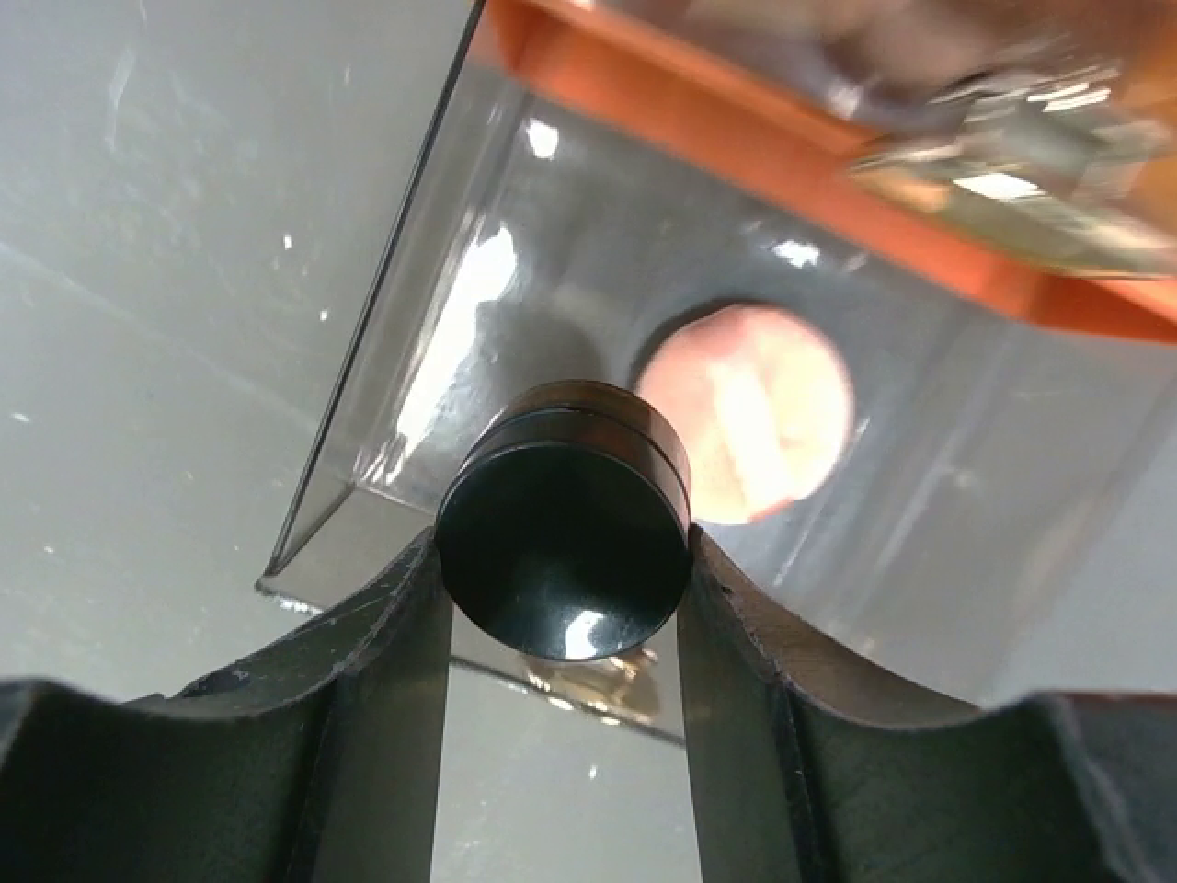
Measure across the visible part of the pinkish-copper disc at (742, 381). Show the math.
Physical span ~ 5.8 cm
Endpoints: (712, 315), (797, 499)
Span in the image = sqrt((797 - 712)**2 + (499 - 315)**2) = 203 px
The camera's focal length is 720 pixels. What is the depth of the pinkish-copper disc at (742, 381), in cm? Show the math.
Depth = focal length * physical span / span in the image = 720 * 5.8 / 203 = 20.6 cm
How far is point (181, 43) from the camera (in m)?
0.18
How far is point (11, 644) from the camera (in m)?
0.22
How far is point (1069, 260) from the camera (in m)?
0.09
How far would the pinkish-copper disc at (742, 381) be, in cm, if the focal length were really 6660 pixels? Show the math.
Depth = focal length * physical span / span in the image = 6660 * 5.8 / 203 = 190.3 cm
